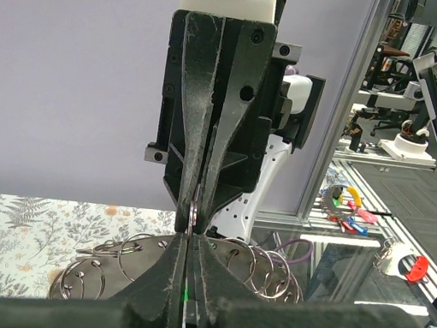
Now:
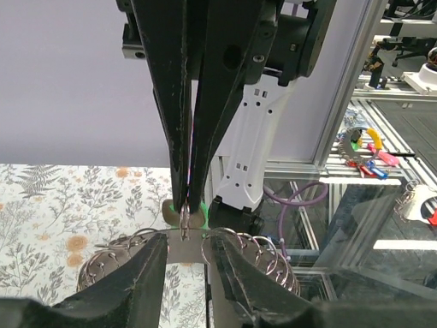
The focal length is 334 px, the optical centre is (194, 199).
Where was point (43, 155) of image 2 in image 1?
[34, 188]
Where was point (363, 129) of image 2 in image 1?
[344, 187]
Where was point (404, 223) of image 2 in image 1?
[382, 277]
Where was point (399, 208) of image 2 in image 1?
[378, 263]
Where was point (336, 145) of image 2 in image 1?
[318, 200]
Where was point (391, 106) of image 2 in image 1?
[369, 170]
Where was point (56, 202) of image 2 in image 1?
[42, 234]
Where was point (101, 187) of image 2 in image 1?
[89, 223]
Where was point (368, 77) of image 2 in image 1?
[348, 141]
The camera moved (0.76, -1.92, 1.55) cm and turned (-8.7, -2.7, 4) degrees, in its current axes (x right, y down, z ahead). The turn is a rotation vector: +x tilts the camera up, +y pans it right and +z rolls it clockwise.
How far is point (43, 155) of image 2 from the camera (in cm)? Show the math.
In image 1: (34, 188)
Lens distortion: small
Corrected for the turn = (34, 188) rotated by (8.7, 2.7, -4) degrees = (49, 148)
Disparity in y = 148 - 155 = -7 px, too small to triangulate
Estimated depth ≈ 85.0 cm
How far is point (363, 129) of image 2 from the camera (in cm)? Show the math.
In image 1: (344, 187)
Lens distortion: small
Corrected for the turn = (344, 187) rotated by (8.7, 2.7, -4) degrees = (364, 123)
Disparity in y = 123 - 129 = -6 px, too small to triangulate
Estimated depth ≈ 95.2 cm
